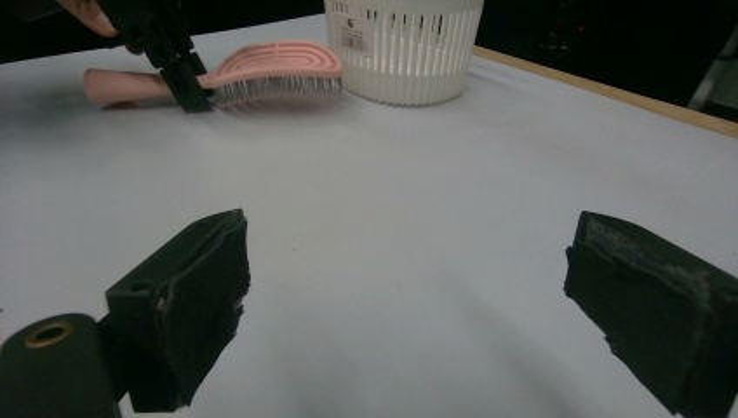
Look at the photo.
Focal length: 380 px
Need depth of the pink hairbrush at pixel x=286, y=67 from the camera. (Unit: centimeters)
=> approximately 31.6 centimeters
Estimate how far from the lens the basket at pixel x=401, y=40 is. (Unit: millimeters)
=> approximately 322 millimeters
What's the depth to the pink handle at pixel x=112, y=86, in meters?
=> approximately 0.327 meters
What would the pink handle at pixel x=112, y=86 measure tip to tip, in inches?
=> approximately 2.7 inches
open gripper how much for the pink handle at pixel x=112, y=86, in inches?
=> approximately 0.9 inches
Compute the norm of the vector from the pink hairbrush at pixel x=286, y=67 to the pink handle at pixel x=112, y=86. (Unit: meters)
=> approximately 0.156 meters
